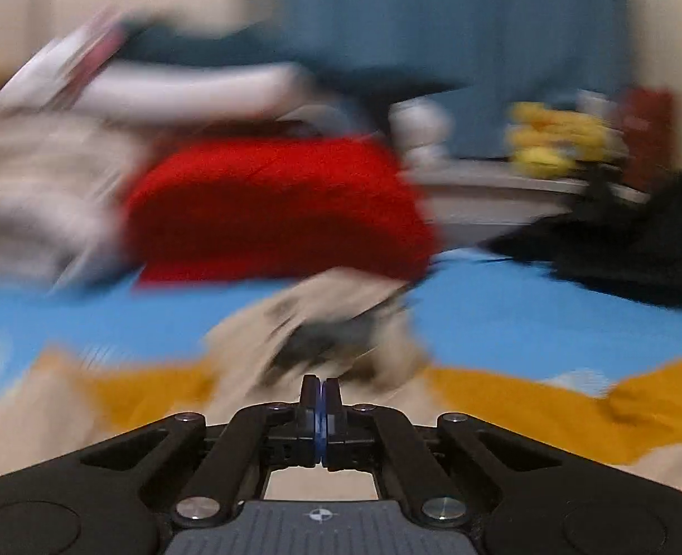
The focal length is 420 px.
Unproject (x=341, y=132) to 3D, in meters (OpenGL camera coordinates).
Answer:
(0.002, 0.286, -0.794)

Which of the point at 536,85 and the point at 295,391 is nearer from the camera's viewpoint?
the point at 295,391

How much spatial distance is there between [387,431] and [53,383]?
35.8 cm

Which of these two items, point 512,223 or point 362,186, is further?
point 512,223

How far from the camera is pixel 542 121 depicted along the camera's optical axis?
1.214 m

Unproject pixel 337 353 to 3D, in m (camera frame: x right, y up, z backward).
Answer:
(-0.003, -0.083, -0.453)

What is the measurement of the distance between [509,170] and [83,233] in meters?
1.206

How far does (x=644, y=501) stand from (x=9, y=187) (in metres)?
1.055

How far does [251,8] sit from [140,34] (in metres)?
0.525

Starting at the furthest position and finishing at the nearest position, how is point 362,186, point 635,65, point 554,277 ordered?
point 635,65, point 554,277, point 362,186

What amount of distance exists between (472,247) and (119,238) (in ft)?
2.514

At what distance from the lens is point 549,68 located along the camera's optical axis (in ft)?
5.249

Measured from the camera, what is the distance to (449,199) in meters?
1.170

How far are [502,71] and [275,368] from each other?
1.765 meters

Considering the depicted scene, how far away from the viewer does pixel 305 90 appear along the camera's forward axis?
808mm

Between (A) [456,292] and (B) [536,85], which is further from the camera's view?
(B) [536,85]

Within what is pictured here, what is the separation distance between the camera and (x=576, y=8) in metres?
1.465

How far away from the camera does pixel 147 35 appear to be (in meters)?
0.804

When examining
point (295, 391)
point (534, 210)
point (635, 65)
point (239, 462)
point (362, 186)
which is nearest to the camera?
point (239, 462)

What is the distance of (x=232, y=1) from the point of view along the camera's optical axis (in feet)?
3.401

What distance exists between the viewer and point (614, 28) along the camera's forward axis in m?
1.442

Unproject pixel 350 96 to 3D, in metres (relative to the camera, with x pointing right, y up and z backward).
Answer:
(0.023, 0.381, -0.822)

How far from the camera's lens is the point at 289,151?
712 mm
